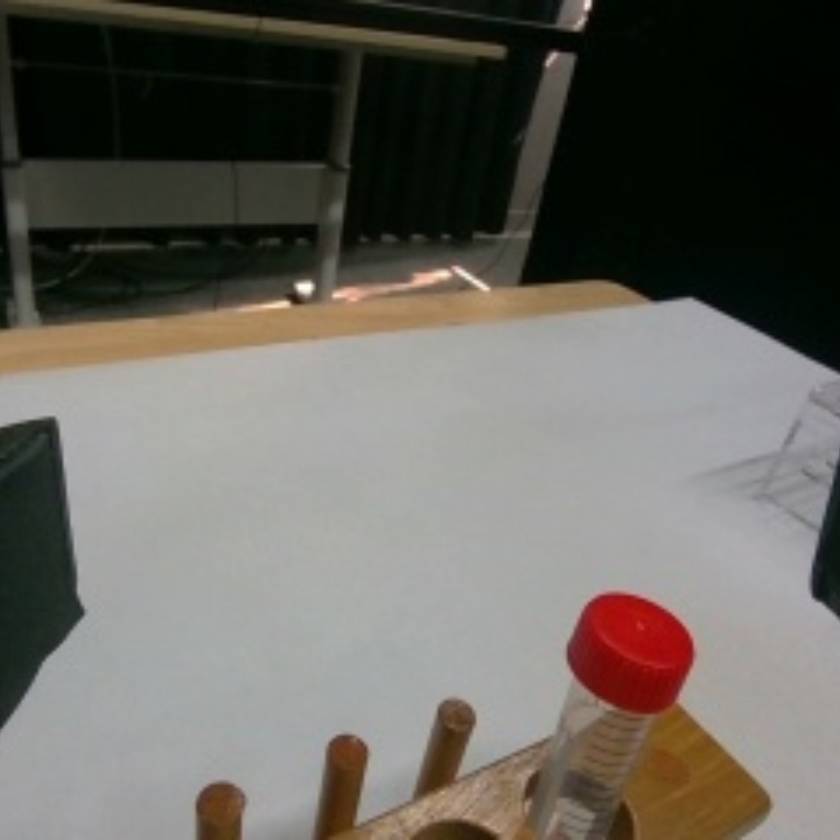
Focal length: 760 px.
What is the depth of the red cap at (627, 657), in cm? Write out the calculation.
Real span ≈ 2.0 cm
Opposite edges: (606, 701), (653, 607)
Apparent span = sqrt((653 - 606)^2 + (701 - 607)^2) = 105 px
Distance from the camera = focal length * real span / apparent span = 760 * 2.0 / 105 = 14.5 cm
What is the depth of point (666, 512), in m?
0.408
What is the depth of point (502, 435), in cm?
45.2
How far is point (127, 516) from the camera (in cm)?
34.3
